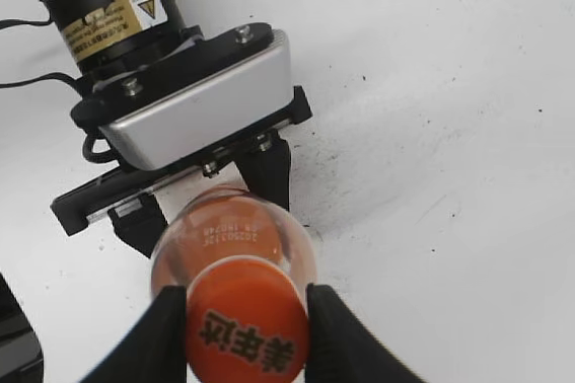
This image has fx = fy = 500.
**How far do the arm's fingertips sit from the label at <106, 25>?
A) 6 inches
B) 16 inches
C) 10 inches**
A

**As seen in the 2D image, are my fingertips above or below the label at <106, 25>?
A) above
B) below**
B

